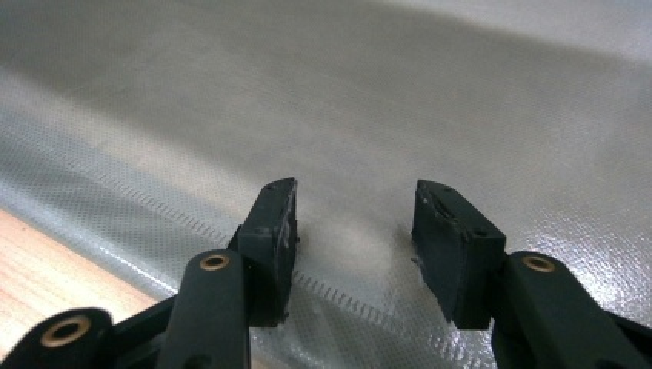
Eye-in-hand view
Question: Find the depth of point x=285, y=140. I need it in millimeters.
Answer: 139 mm

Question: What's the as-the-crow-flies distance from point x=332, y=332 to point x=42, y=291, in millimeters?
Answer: 92 mm

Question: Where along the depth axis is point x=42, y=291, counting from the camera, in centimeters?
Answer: 10.3 cm

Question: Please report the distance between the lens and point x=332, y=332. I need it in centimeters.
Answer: 8.2 cm

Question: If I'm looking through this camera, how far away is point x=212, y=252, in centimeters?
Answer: 6.9 cm

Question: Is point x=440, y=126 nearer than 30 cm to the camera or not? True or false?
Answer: True

